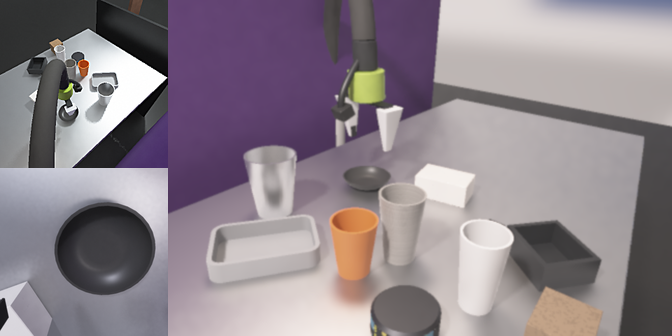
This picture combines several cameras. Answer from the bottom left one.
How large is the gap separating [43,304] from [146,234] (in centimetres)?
16.1

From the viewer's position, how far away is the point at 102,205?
0.132 m

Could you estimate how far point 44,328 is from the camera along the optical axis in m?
0.192

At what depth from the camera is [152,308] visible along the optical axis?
0.665 ft

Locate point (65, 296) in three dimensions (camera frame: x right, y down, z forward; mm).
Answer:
(-24, 60, 202)

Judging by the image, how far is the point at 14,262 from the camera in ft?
0.606

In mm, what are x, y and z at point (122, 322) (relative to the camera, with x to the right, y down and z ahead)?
(55, 101, 215)

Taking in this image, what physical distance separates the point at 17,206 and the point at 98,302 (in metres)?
0.153

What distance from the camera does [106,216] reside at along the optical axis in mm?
150

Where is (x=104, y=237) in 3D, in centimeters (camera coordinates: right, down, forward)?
(2.2, -1.6, 16.3)

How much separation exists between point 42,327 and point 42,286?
51mm

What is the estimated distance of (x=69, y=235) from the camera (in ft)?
0.514

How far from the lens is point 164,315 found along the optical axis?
207mm

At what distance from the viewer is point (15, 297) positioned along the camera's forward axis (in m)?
0.165

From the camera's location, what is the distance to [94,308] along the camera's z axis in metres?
0.208

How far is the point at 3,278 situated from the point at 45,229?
8.9 cm

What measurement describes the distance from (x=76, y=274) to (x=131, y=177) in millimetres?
115
